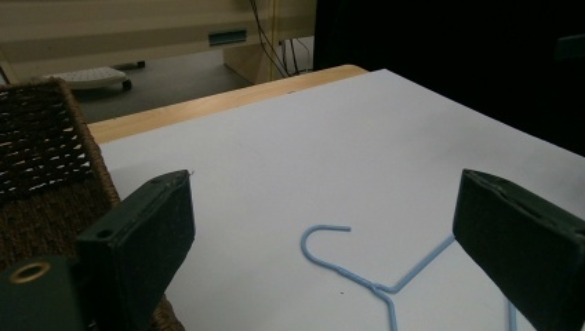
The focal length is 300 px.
Depth-wise, point x=530, y=315 or point x=226, y=253: which comes first?
The closer one is point x=530, y=315.
Point x=402, y=247 — depth (centimetres)?
The camera is 30.7 centimeters from point x=402, y=247.
Tell me the distance from the camera to point x=435, y=116. In centimetres, please.
Approximately 54.7 centimeters.
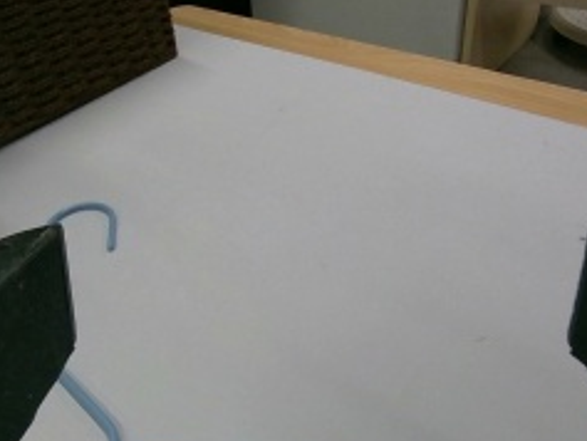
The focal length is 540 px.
Depth-wise, point x=174, y=167 or point x=16, y=261: which comes first?
The closer one is point x=16, y=261.
Point x=221, y=266 — depth (centimetres)?
The camera is 31.5 centimeters from point x=221, y=266.
Tell me the distance from the camera to point x=30, y=147. In centimetres, please.
Approximately 43.7 centimeters.
